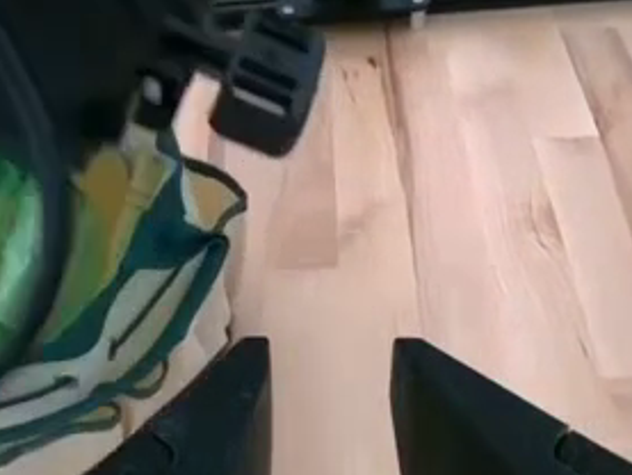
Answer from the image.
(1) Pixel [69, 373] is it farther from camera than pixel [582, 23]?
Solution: No.
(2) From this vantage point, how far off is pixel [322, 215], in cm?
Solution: 49.2
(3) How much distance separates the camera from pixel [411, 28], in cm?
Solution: 62.6
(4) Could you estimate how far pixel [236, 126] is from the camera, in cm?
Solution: 25.3
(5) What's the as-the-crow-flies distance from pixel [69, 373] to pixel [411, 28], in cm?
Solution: 44.7
